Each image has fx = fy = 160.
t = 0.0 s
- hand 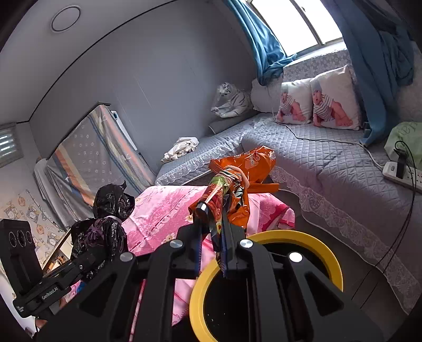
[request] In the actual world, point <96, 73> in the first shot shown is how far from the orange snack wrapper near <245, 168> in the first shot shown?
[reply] 3.01 m
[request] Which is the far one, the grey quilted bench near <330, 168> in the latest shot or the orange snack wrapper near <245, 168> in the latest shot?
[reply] the grey quilted bench
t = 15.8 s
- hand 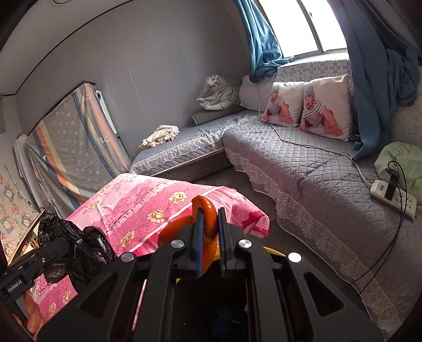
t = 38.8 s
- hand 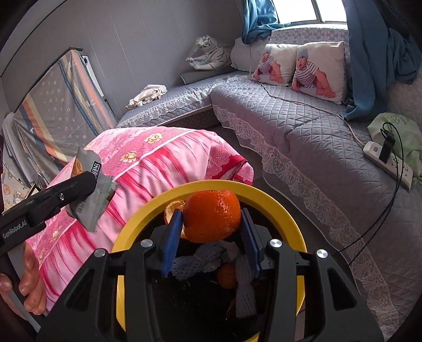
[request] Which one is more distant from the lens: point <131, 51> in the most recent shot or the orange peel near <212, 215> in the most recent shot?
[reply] point <131, 51> in the most recent shot
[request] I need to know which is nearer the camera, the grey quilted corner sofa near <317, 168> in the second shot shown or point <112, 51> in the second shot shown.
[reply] the grey quilted corner sofa near <317, 168> in the second shot shown
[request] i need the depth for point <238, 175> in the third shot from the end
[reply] 0.15 m
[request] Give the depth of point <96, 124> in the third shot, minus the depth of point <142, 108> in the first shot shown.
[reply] -0.61 m
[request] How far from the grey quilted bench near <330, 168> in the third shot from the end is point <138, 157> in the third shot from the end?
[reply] 2.08 m
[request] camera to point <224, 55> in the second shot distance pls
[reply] 2.03 m
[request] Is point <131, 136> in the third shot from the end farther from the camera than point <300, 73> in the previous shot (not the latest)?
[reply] yes
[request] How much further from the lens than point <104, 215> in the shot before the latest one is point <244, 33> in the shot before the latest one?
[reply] 1.33 m
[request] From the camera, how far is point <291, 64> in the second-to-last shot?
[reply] 1.10 m
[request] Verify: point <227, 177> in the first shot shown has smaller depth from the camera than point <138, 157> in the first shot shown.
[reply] yes
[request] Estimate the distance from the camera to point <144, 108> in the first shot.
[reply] 2.17 m
